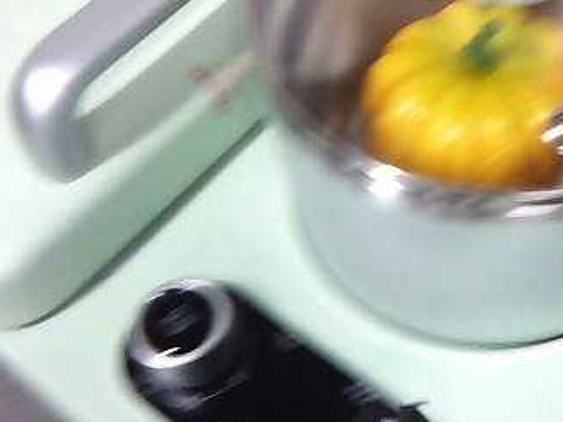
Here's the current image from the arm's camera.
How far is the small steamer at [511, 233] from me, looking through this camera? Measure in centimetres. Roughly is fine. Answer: 21 cm
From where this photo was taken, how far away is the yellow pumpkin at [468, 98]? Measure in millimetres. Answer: 257 mm
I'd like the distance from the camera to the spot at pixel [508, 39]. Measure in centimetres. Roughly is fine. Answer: 27 cm
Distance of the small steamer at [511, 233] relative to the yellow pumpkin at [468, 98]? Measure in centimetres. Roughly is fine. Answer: 7 cm
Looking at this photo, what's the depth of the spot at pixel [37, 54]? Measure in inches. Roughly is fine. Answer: 11 in
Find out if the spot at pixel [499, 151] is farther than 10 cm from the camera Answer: yes
